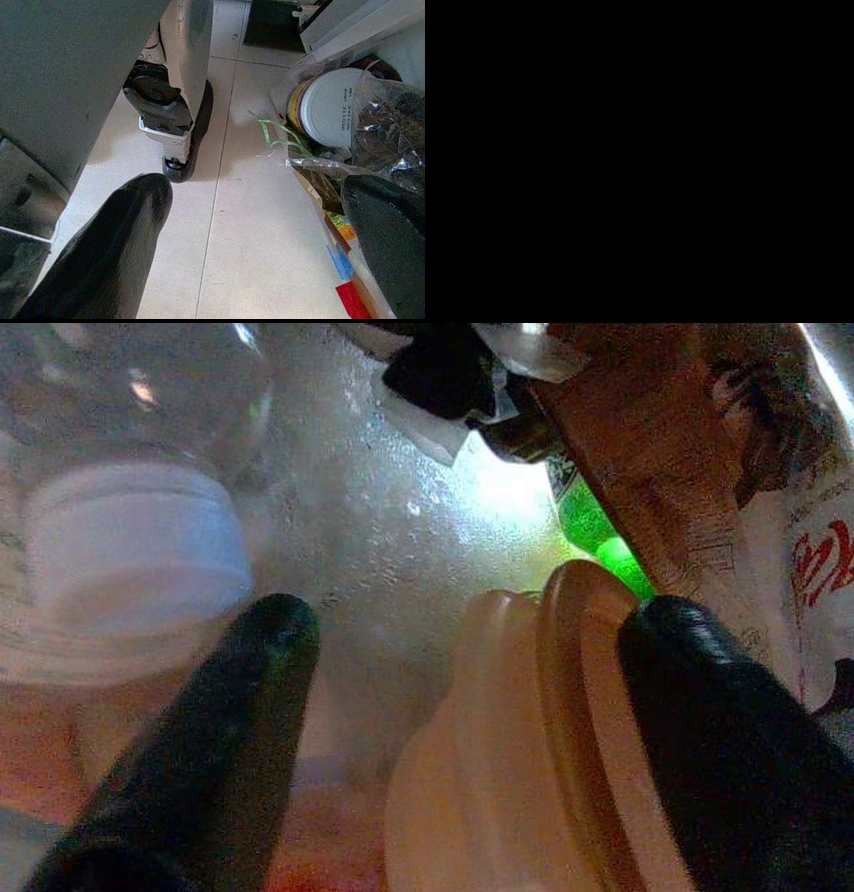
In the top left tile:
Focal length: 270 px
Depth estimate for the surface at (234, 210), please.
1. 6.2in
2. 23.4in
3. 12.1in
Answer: 2
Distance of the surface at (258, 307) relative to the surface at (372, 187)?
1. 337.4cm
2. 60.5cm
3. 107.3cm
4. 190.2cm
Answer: 2
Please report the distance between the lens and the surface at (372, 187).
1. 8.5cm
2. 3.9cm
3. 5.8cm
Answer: 1
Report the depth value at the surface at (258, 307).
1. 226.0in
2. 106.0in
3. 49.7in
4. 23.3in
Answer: 4
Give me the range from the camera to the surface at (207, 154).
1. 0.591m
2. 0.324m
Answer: 1
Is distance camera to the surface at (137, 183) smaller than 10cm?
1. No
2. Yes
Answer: 2
